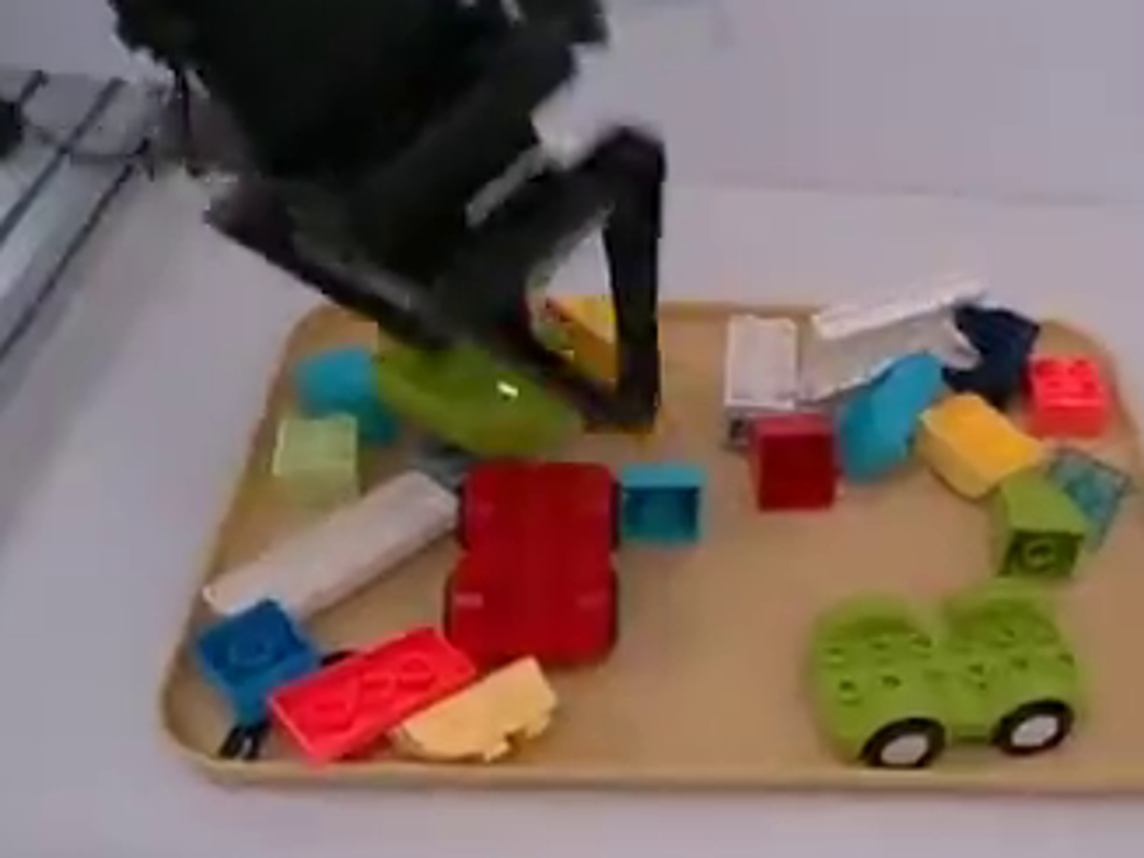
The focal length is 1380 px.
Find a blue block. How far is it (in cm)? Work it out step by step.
Pixel: (253, 653)
Endpoints: (218, 684), (297, 625)
Size in pixels = √((297 - 218)² + (684 - 625)²) = 99 px
Physical size ≈ 3.2 cm
Depth = focal length · physical size / size in pixels = 1380 · 3.2 / 99 = 44.6 cm
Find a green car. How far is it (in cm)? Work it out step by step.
Pixel: (904, 691)
Endpoints: (814, 691), (1075, 662)
Size in pixels = √((1075 - 814)² + (691 - 662)²) = 263 px
Physical size ≈ 9.4 cm
Depth = focal length · physical size / size in pixels = 1380 · 9.4 / 263 = 49.3 cm
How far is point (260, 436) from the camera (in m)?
0.577
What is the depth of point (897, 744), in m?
0.477
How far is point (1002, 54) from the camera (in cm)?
72.0
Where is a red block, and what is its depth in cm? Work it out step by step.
Pixel: (795, 453)
Endpoints: (789, 414), (799, 505)
Size in pixels = √((799 - 789)² + (505 - 414)²) = 92 px
Physical size ≈ 3.8 cm
Depth = focal length · physical size / size in pixels = 1380 · 3.8 / 92 = 57.0 cm
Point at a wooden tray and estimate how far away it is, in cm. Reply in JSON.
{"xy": [694, 705], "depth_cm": 49.6}
